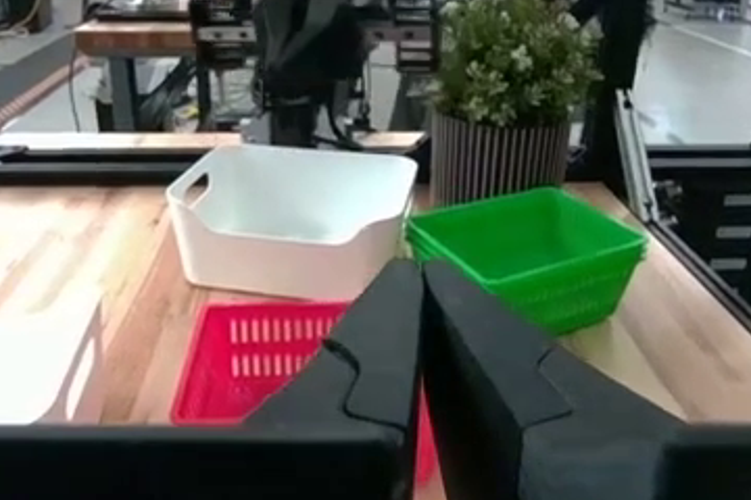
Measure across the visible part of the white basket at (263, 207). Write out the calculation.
True span ≈ 18.7 cm
Opposite edges: (172, 215), (401, 230)
Apparent span = √((401 - 172)² + (230 - 215)²) = 229 px
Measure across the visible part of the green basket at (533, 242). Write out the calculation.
True span ≈ 14.4 cm
Opposite edges: (457, 206), (620, 295)
Apparent span = √((620 - 457)² + (295 - 206)²) = 186 px
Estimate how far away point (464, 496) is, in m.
0.078
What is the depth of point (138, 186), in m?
0.775
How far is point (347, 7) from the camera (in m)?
0.498
